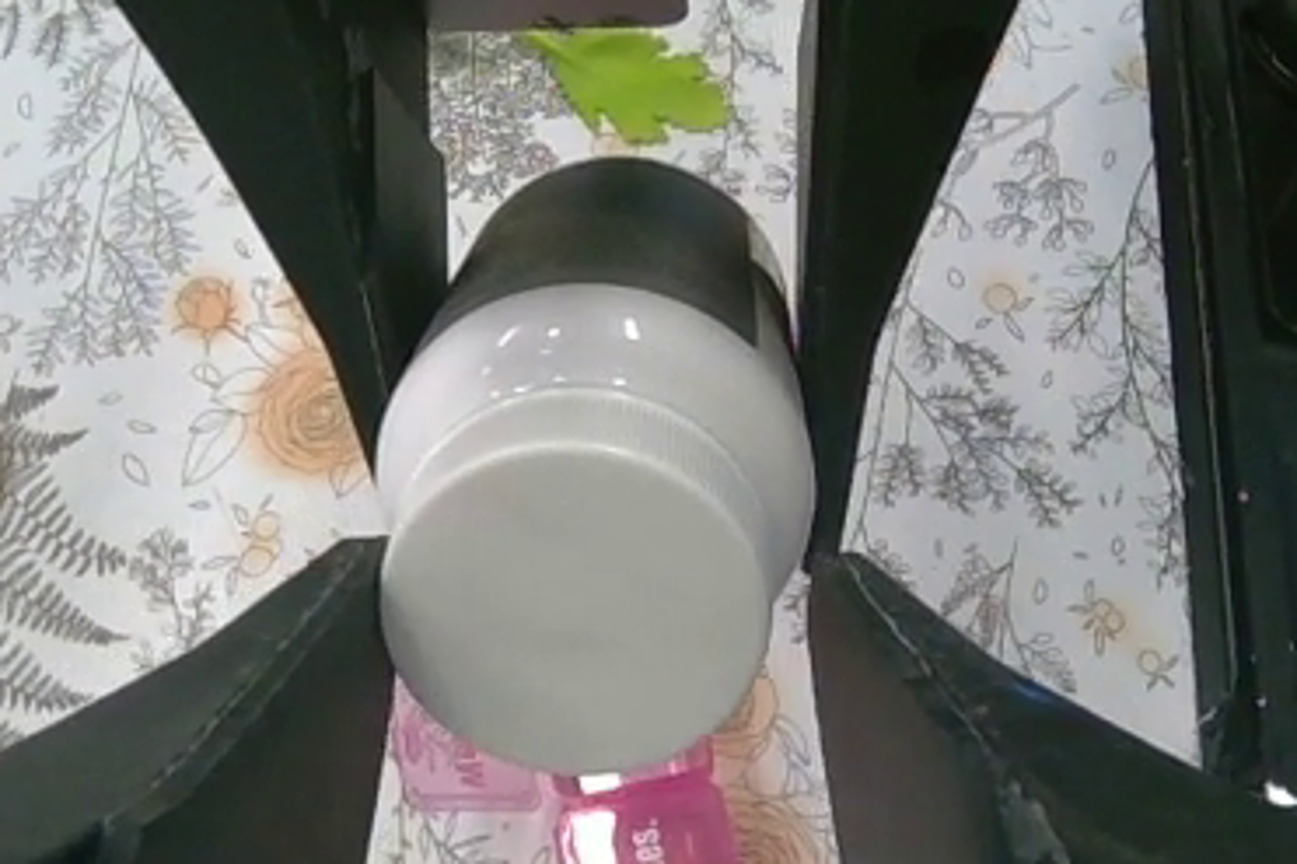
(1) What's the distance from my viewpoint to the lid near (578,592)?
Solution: About 0.133 m from the camera.
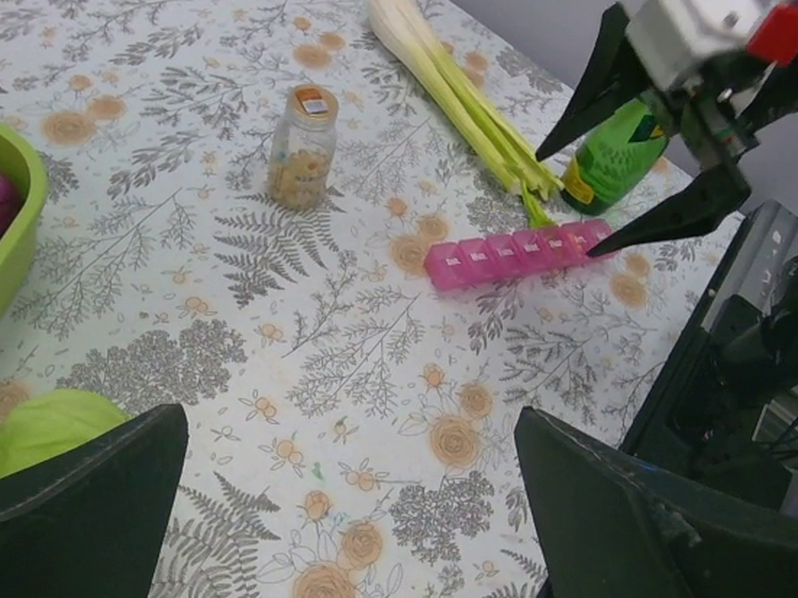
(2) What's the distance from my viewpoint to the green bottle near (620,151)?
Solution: About 0.517 m from the camera.
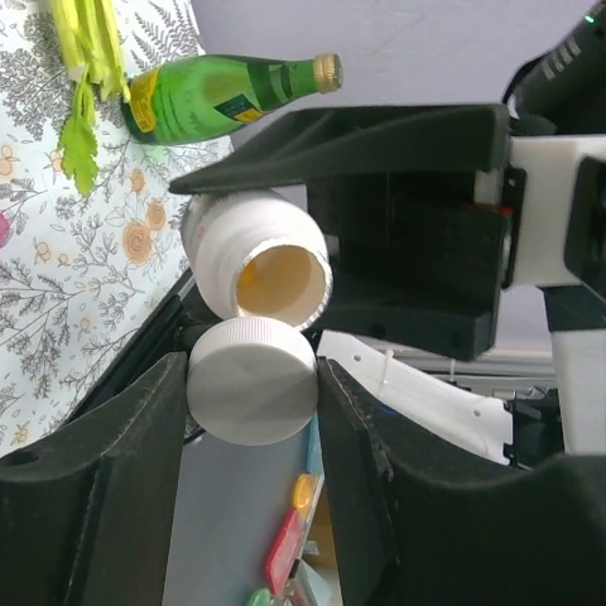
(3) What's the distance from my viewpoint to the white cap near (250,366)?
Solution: About 0.135 m from the camera.
